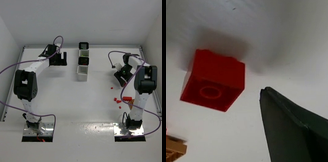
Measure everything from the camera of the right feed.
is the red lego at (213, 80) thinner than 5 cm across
Yes

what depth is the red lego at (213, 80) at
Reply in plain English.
In this image, the depth of the red lego at (213, 80) is roughly 134 mm.

